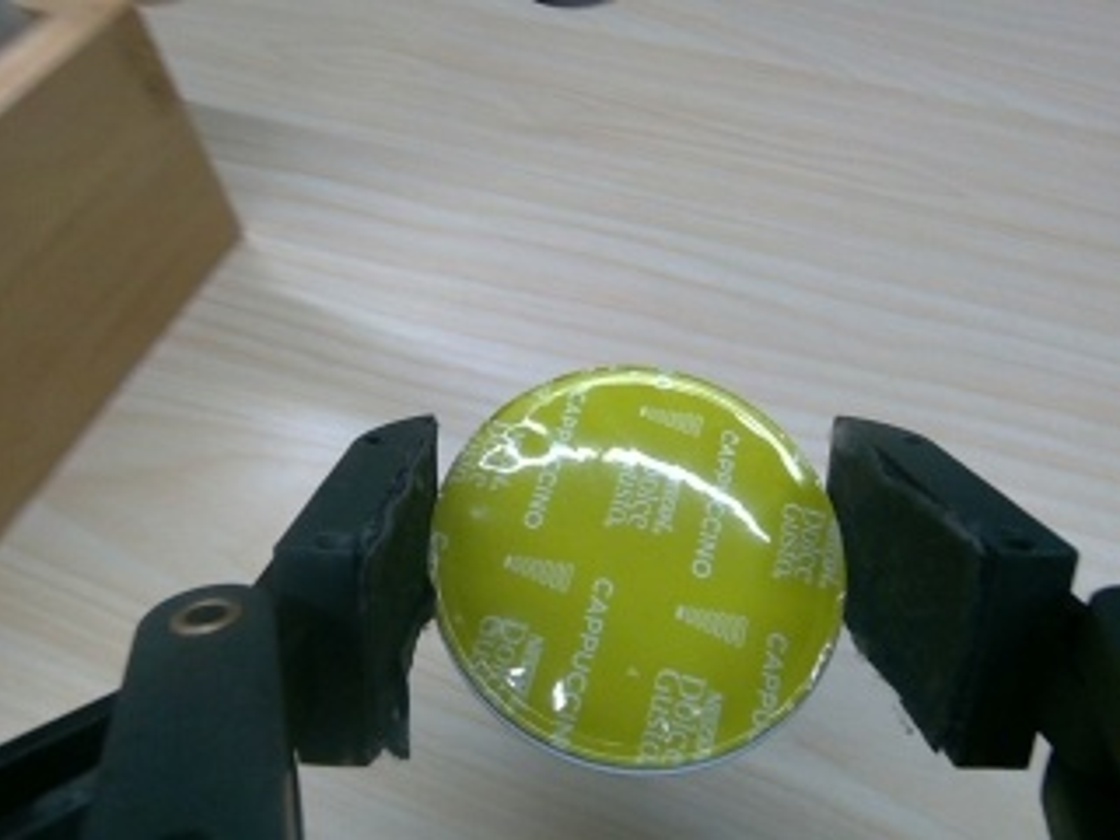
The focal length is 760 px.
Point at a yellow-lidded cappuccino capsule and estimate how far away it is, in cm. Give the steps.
Pixel: (638, 565)
Edges: (432, 567), (845, 567)
Size in the image = 845 - 432 = 413 px
Physical size ≈ 4.6 cm
Depth = focal length * physical size / size in the image = 760 * 4.6 / 413 = 8.5 cm
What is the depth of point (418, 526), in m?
0.08
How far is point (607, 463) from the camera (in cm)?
8.6
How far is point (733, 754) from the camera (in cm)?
7.7
